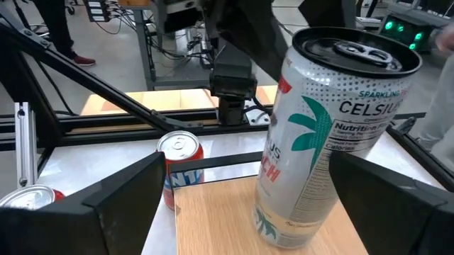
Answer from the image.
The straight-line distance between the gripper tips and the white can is 4 cm.
